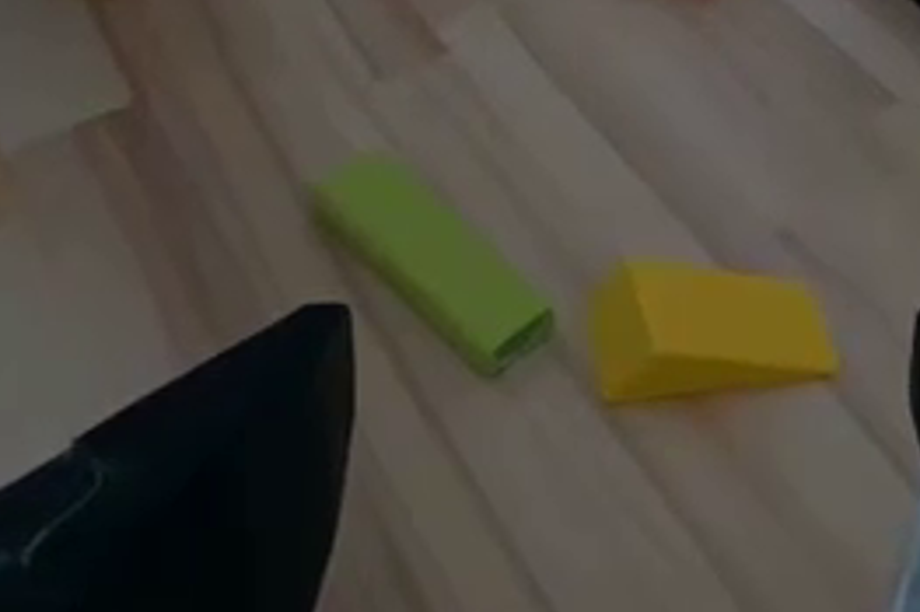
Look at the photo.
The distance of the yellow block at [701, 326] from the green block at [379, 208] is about 9.4 cm.
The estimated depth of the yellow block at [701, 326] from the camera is 29.1 cm.
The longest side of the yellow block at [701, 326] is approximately 6.2 cm.
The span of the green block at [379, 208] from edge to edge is 2.6 cm.
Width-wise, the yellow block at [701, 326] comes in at 3.1 cm.
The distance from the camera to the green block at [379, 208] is 31.7 cm.
